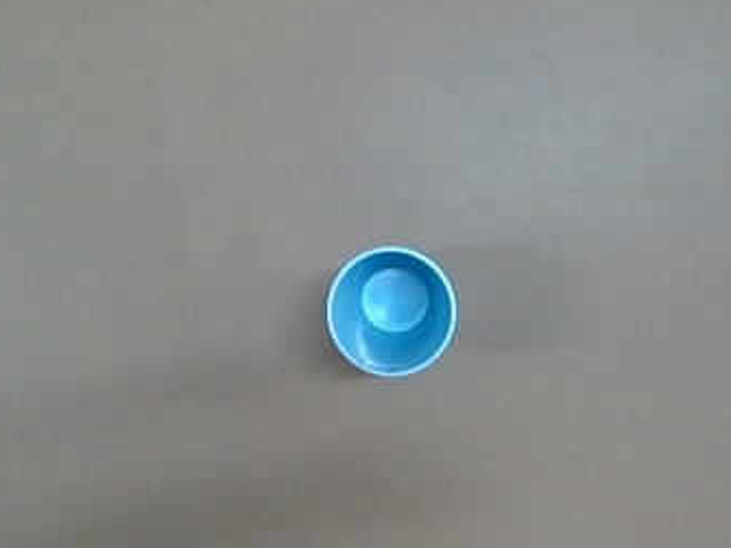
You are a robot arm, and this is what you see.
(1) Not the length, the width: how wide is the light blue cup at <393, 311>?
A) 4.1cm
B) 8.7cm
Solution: B
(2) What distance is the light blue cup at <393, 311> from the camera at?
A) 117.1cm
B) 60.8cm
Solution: B
